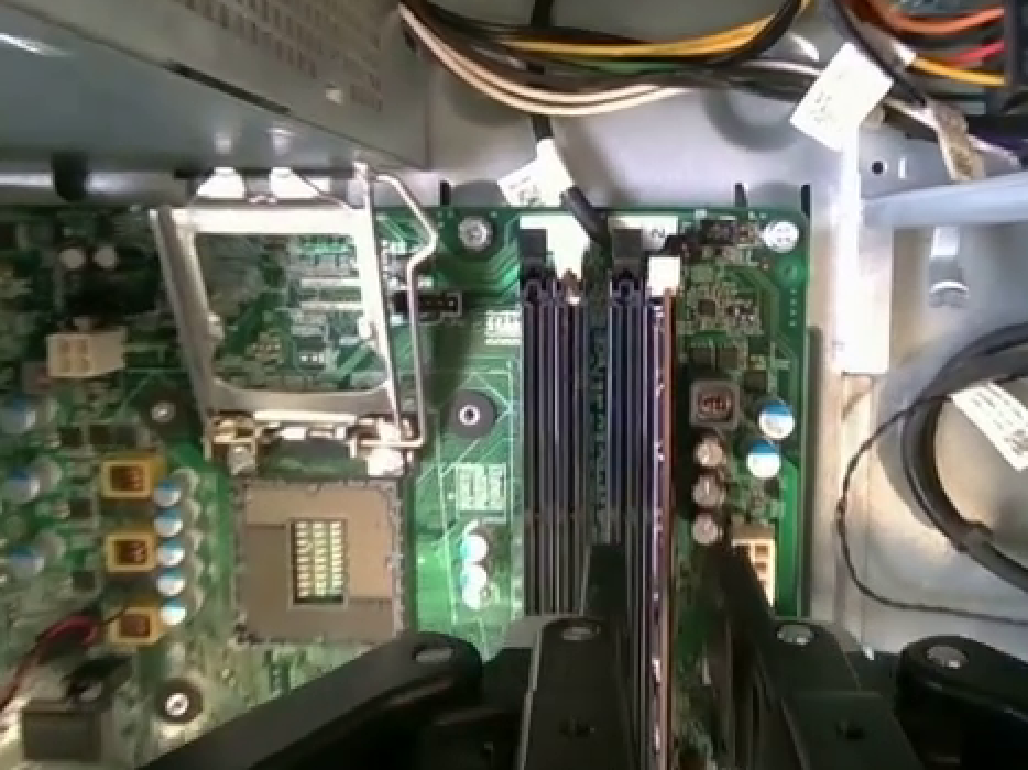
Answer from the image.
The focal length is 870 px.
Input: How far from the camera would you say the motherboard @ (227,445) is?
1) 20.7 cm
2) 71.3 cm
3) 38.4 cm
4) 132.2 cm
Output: 1
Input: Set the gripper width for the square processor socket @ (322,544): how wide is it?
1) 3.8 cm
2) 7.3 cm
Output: 1
